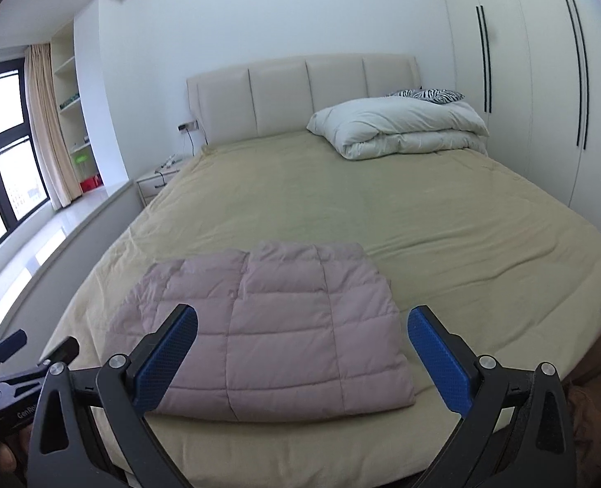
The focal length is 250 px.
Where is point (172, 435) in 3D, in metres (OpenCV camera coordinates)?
(-0.207, 0.311, 0.285)

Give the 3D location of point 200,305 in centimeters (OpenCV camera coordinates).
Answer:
(-18.4, 11.4, 43.5)

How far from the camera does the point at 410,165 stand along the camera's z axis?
1.098 meters

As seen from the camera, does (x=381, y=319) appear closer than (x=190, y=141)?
Yes

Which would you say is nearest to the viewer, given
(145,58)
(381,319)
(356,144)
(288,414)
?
(288,414)

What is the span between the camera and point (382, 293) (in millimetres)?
411

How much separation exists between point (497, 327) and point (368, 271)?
0.295 meters

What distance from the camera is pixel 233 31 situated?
4.917ft

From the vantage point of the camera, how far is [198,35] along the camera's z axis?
1492 millimetres

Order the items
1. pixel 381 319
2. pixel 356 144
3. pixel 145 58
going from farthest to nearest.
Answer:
1. pixel 145 58
2. pixel 356 144
3. pixel 381 319

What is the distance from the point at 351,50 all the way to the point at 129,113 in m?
2.030

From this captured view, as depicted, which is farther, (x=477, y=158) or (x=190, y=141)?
(x=190, y=141)

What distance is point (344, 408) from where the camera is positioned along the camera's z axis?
292 millimetres

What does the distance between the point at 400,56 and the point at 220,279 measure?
213.9cm

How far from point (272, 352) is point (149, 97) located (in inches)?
97.65

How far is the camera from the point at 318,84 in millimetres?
1649

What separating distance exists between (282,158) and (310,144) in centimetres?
30.6

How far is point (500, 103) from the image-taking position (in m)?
1.356

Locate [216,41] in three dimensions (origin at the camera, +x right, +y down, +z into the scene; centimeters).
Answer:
(-71.4, -168.7, 154.1)

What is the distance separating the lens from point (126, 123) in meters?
1.725

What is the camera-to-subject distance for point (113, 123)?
158.4cm

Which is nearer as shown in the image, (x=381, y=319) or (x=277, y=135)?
(x=381, y=319)

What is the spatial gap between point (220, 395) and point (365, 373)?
207 mm
